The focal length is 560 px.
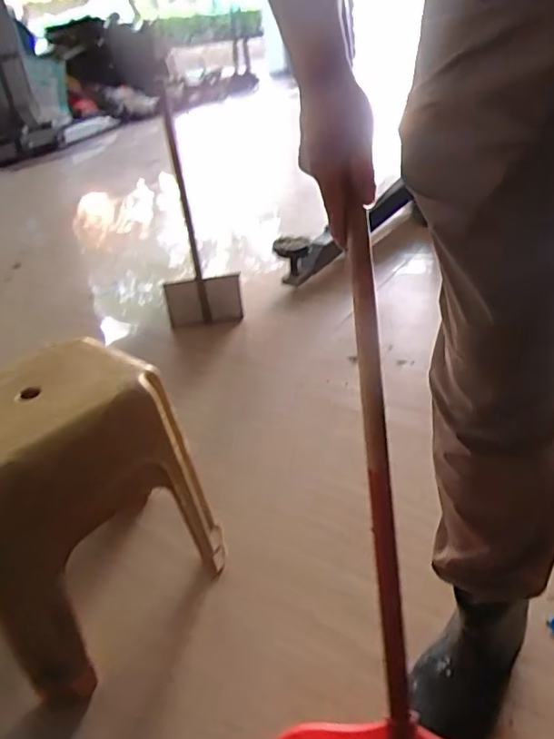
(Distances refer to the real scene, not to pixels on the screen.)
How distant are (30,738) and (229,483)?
1.546 feet

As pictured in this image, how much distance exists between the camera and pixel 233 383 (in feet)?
4.334

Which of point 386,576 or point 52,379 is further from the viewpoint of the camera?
point 52,379

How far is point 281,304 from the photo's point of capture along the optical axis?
166.0 cm

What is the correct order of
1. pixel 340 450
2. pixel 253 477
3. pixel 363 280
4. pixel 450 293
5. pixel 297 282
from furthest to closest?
1. pixel 297 282
2. pixel 340 450
3. pixel 253 477
4. pixel 363 280
5. pixel 450 293

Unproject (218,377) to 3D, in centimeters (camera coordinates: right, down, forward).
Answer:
(-14.1, 1.9, 133.7)

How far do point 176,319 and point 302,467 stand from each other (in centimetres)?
64.2

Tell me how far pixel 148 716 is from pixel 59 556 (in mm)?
241

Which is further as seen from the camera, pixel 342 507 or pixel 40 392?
pixel 342 507

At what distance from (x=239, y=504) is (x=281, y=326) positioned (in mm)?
692

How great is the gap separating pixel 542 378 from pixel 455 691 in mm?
416

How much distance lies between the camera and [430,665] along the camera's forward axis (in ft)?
2.198

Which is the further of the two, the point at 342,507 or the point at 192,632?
the point at 342,507

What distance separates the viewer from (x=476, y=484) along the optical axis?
0.571 m

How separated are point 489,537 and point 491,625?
0.361ft

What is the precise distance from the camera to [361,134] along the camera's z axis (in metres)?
0.500

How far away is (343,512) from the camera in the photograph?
105.2 centimetres

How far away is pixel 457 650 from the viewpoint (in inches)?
26.45

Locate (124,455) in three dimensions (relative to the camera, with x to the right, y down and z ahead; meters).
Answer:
(-0.181, 0.102, 0.662)

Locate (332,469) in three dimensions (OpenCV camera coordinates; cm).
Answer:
(11.4, 20.4, 113.1)

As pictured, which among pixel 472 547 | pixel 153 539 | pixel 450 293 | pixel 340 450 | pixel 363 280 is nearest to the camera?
pixel 450 293

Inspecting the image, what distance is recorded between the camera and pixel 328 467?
44.58 inches

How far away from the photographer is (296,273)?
1.706 meters
